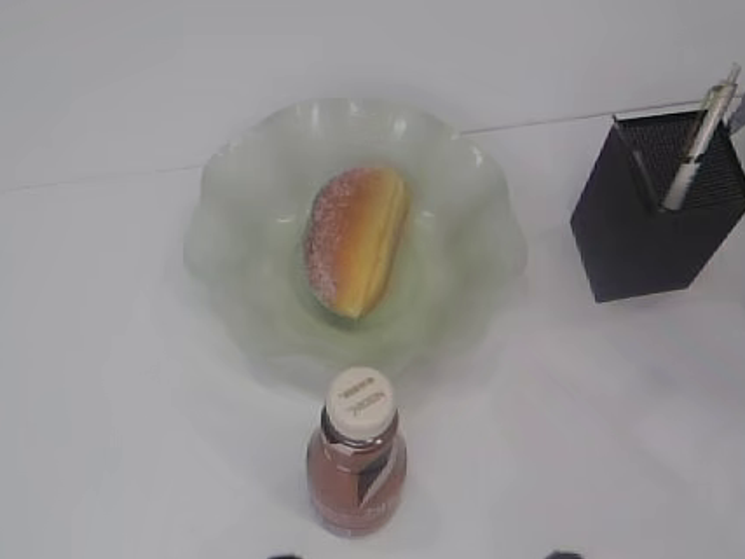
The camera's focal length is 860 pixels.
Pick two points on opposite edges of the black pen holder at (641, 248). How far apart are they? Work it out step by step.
Physical size ~ 12.2 cm
Edge pixels: (647, 118), (675, 288)
Size in pixels = sqrt((675 - 647)**2 + (288 - 118)**2) = 172 px
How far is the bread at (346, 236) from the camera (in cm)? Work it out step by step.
Physical size ~ 5.9 cm
Edge pixels: (307, 226), (395, 249)
Size in pixels = sqrt((395 - 307)**2 + (249 - 226)**2) = 91 px
Depth = focal length * physical size / size in pixels = 860 * 5.9 / 91 = 55.8 cm
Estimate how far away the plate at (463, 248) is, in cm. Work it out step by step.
Physical size ~ 21.3 cm
Edge pixels: (210, 294), (504, 179)
Size in pixels = sqrt((504 - 210)**2 + (294 - 179)**2) = 316 px
Depth = focal length * physical size / size in pixels = 860 * 21.3 / 316 = 58.0 cm
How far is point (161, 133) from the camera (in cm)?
64.2
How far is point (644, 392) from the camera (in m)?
0.586
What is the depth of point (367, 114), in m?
0.602
